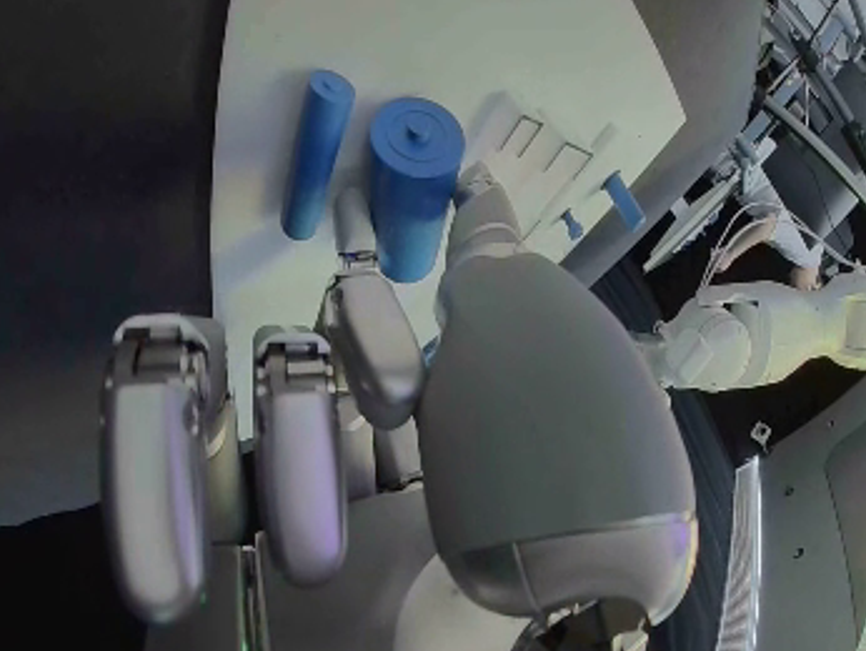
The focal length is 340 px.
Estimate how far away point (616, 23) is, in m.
0.132
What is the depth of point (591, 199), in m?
0.273
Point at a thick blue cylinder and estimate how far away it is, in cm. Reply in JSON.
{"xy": [414, 186], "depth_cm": 10.5}
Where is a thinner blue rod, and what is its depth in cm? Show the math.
Location: (314, 151)
Endpoints: (300, 238), (334, 74)
Apparent size = √((334 − 300)² + (238 − 74)²) = 167 px
Actual size ≈ 4.9 cm
Depth = focal length × actual size / apparent size = 340 × 4.9 / 167 = 10.0 cm
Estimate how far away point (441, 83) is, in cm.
11.8
